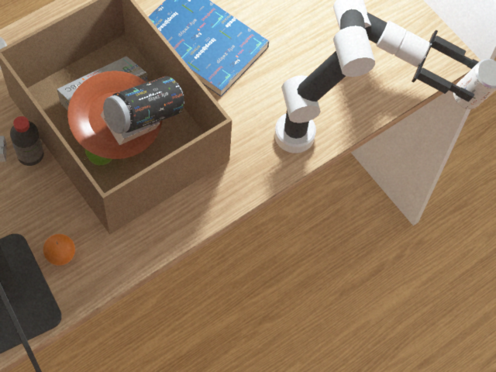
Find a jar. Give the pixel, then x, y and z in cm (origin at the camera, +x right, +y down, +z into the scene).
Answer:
(143, 105), at (-20.3, -15.8, 201.0)

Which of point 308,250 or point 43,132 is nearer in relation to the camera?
point 43,132

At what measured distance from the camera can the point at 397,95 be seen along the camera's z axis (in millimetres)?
2279

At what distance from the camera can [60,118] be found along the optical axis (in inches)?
87.04

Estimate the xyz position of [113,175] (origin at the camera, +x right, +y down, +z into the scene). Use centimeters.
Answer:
(-28.1, -2.2, 215.6)

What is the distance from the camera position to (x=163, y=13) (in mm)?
2317

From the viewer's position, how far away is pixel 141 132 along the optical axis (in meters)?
2.083

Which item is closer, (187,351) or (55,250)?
(55,250)

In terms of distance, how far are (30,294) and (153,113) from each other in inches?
16.88

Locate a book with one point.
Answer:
(209, 40)

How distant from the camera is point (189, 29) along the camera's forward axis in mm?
2300

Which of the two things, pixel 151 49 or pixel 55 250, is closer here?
pixel 55 250

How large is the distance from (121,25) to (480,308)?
4.560 feet

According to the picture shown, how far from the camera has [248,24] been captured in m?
2.346

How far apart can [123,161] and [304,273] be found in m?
0.999

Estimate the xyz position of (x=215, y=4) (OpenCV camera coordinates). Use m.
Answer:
(-0.074, -0.417, 2.367)

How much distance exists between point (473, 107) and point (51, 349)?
1.381 m

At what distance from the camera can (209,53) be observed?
7.460 feet

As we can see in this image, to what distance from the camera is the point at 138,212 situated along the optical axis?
2.103 meters
